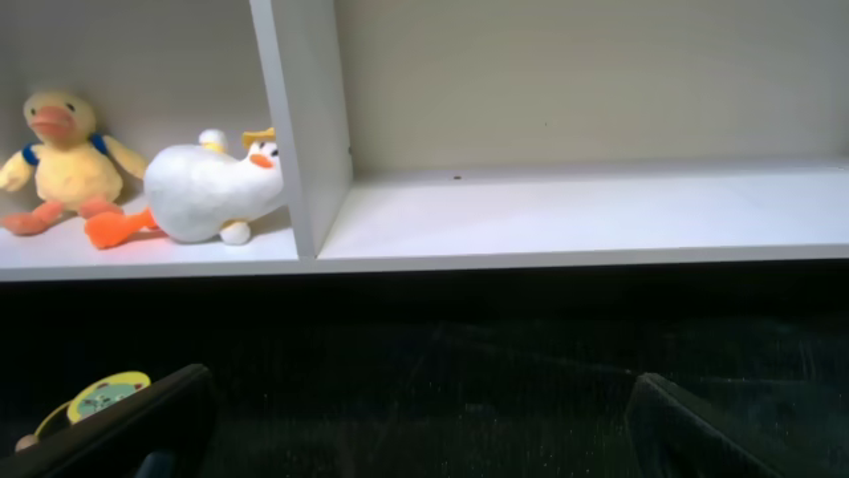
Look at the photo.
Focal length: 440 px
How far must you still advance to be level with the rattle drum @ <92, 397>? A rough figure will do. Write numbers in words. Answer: Fourteen centimetres.
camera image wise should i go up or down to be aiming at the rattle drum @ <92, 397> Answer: Down.
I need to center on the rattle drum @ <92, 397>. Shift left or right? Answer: Left.
